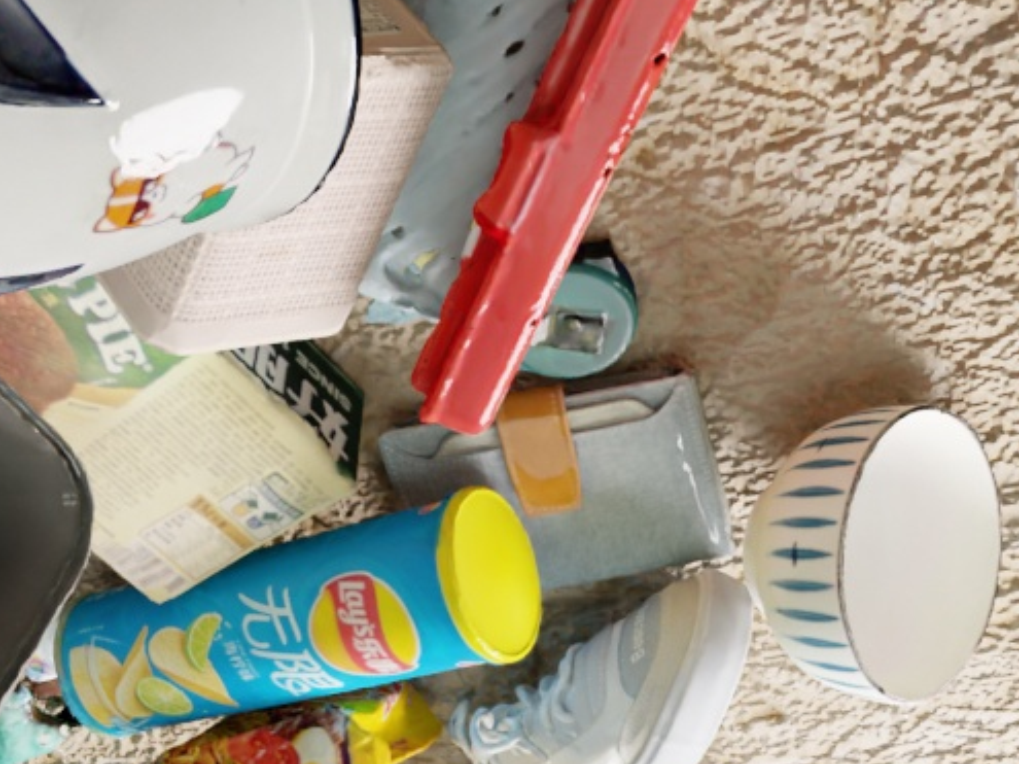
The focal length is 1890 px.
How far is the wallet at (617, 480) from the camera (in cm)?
78.3
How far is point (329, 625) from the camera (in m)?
0.769
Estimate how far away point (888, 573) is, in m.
0.717
